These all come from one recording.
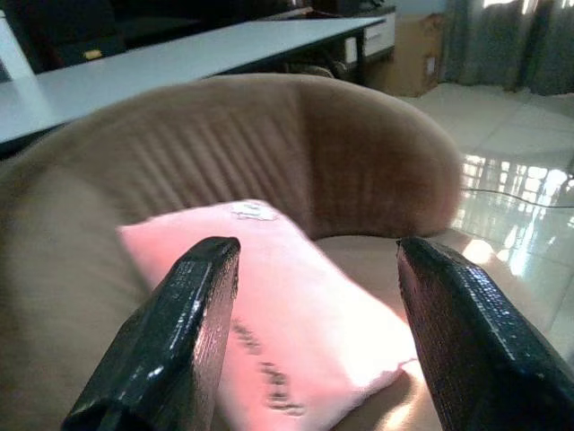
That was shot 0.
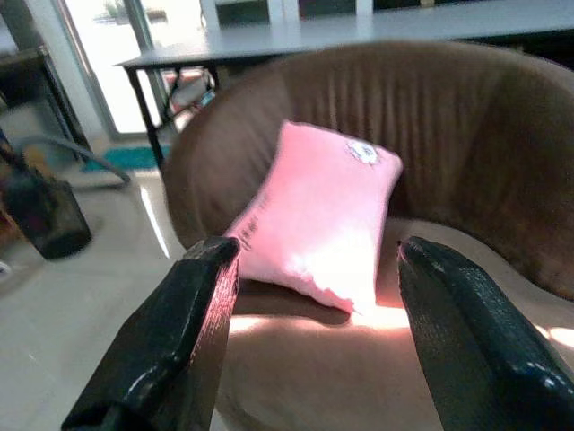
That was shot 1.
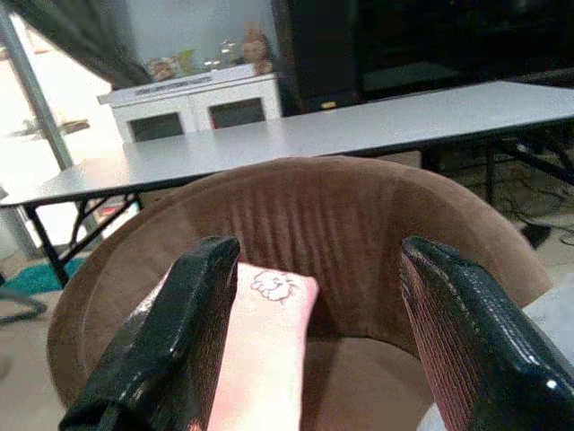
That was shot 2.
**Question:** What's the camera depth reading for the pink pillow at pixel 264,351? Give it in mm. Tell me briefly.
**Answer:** The camera is 585 mm from the pink pillow at pixel 264,351.

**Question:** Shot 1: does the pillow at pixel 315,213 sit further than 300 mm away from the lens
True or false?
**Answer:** true

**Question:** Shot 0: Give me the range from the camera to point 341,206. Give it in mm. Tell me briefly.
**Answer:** It's about 801 mm away.

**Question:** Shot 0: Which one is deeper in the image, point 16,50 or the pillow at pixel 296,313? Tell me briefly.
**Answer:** My answer is point 16,50.

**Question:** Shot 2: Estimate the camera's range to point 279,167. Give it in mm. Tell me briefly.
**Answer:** It's about 845 mm away.

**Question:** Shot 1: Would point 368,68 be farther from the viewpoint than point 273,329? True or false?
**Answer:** true

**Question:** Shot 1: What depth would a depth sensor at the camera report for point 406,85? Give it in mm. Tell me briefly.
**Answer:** Point 406,85 sits about 794 mm away.

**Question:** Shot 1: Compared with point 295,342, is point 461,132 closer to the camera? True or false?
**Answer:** false

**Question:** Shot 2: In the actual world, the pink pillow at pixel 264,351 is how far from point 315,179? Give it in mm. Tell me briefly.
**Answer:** It's about 385 mm.

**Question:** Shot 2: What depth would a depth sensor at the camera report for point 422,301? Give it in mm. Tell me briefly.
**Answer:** The camera is 90 mm from point 422,301.

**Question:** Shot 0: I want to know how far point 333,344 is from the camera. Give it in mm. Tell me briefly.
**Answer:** It's 428 mm away.

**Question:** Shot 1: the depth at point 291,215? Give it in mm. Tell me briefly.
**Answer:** Point 291,215 sits about 616 mm away.

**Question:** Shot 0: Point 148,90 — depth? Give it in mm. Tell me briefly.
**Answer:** I'd estimate 687 mm.

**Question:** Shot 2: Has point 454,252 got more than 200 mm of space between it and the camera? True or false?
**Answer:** false

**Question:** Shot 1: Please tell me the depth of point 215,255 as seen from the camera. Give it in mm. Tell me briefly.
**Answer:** I'd say 85 mm.

